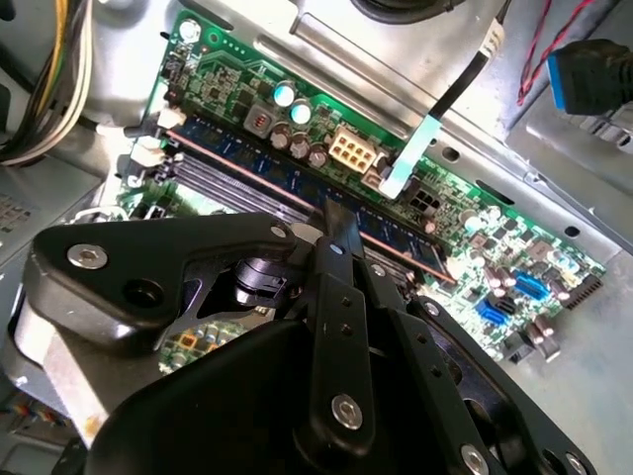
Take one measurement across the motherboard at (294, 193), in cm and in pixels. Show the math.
True size ≈ 24.5 cm
Edges: (150, 106), (557, 353)
Size in pixels = √((557 - 150)² + (353 - 106)²) = 476 px
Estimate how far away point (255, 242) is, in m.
0.102
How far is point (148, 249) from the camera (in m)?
0.080
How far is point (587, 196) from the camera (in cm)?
13.0
